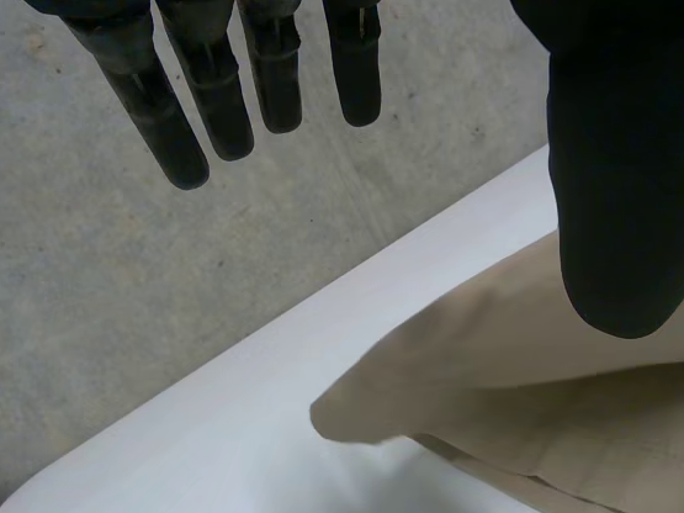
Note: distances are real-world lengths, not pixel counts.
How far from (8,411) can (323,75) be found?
55.8 centimetres

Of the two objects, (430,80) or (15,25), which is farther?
(430,80)

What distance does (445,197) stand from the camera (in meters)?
0.72

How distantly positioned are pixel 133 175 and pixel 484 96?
0.51 m

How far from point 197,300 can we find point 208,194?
135 mm

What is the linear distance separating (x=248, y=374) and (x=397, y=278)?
8.33 inches

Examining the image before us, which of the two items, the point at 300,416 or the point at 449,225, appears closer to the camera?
the point at 300,416

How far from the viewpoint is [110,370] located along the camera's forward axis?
0.60 m

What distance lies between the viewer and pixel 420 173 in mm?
706

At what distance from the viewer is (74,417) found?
59.0 centimetres

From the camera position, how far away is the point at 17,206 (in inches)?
21.55

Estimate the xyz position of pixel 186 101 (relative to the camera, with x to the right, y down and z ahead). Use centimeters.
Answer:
(-18.6, -18.6, 59.2)

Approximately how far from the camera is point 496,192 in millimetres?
695

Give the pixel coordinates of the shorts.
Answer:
(557, 374)

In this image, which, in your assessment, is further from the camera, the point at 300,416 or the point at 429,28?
the point at 429,28

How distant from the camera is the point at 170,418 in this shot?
0.55 m

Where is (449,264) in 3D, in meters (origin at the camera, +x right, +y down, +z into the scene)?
(0.127, 0.010, 0.570)

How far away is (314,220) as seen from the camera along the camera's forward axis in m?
0.66
